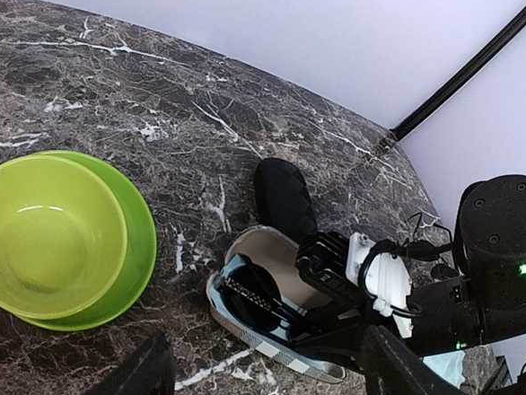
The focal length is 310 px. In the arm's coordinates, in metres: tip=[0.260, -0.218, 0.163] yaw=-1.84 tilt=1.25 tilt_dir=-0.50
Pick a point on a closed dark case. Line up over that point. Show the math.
Closed dark case: at (286, 196)
Spot straight below the gripper: (150, 377)
Error right in the image: about 0.104 m
Error up in the image: about 0.199 m
Image right, in the arm's axes = (cos(yaw), sin(yaw)) = (cos(-1.84), sin(-1.84)) = (-0.266, -0.964)
Image up, in the arm's axes = (-sin(yaw), cos(yaw)) = (0.964, -0.266)
Move = error right * image right + error up * image up = 0.104 * (-0.266, -0.964) + 0.199 * (0.964, -0.266) = (0.164, -0.153) m
New position = tip + move = (0.260, -0.218) + (0.164, -0.153) = (0.424, -0.371) m
Length of the move = sqrt(0.164^2 + (-0.153)^2) = 0.224 m
Lined up before the move (within 0.02 m)? 0.224 >= 0.02, so no
